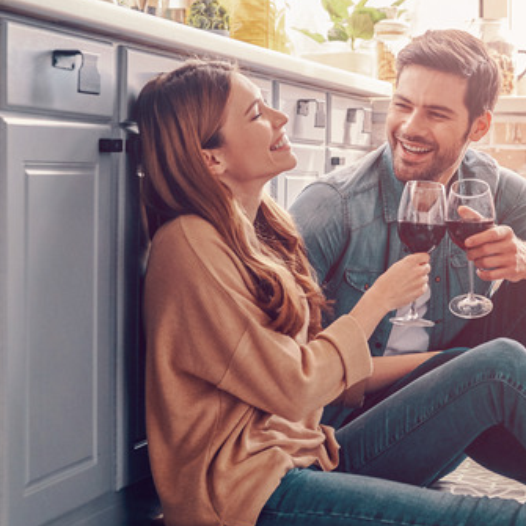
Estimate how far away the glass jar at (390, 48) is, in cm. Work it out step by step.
Edge pixels: (391, 18), (391, 82)
True size ~ 17.8 cm
Size in the image = 82 - 18 = 64 px
Focal length ~ 1200 px
Distance = focal length * true size / size in the image = 1200 * 17.8 / 64 = 333.8 cm
